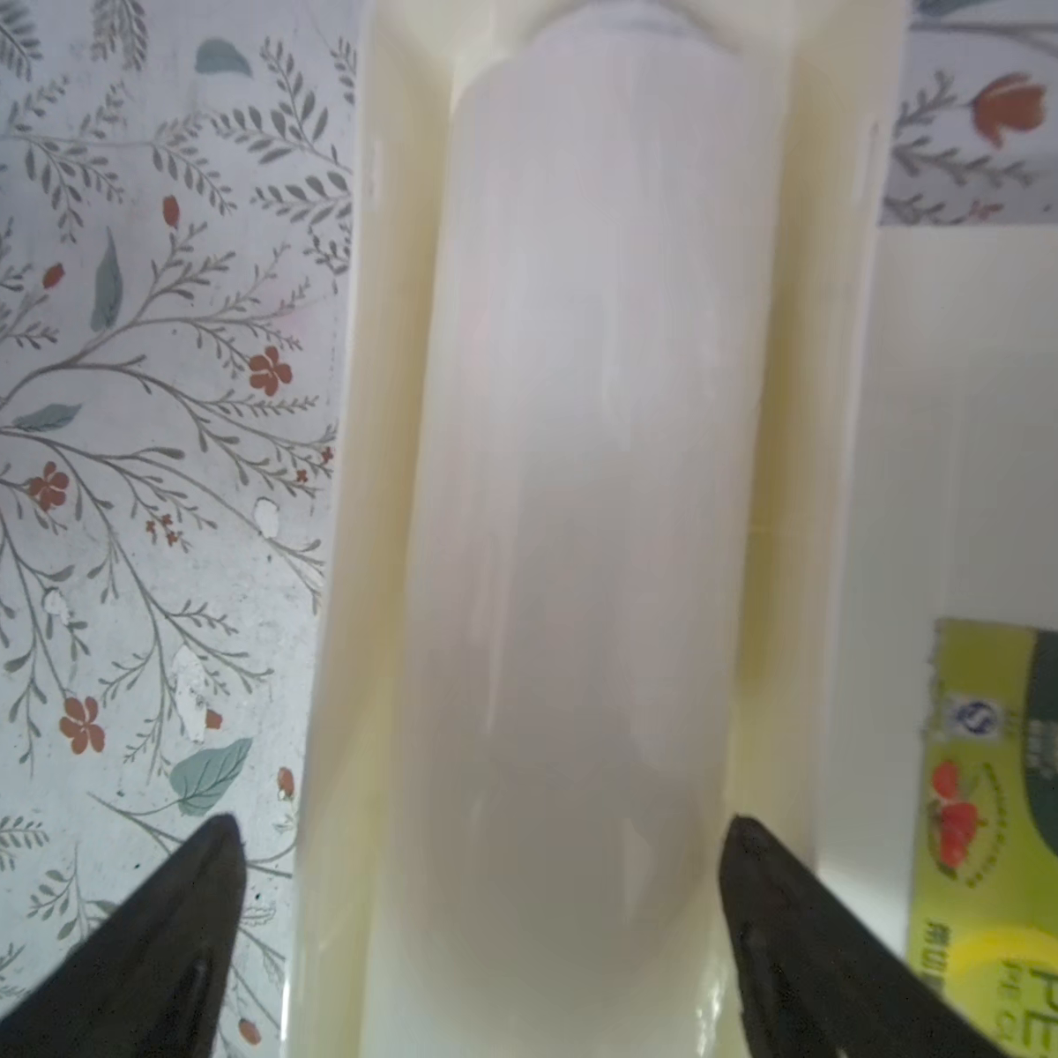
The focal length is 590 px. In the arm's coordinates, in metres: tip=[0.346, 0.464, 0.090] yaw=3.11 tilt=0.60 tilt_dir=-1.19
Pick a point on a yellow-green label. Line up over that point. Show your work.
Yellow-green label: pixel (1021, 685)
Going straight down, the gripper lands at: (490, 848)
Gap right in the image ≈ 0.092 m
Gap up in the image ≈ 0.024 m
Image right, in the arm's axes = (cos(yaw), sin(yaw)) = (cos(3.11), sin(3.11)) = (-1.000, 0.032)
Image up, in the arm's axes = (-sin(yaw), cos(yaw)) = (-0.032, -1.000)
Move = gap right · image right + gap up · image up = 0.092 · (-1.000, 0.032) + 0.024 · (-0.032, -1.000) = (-0.093, -0.021) m
New position = tip + move = (0.346, 0.464) + (-0.093, -0.021) = (0.253, 0.443) m
Length of the move = √((-0.093)² + (-0.021)²) = 0.095 m
Lined up to begin with (within 0.02 m)? 0.095 ≥ 0.02, so no
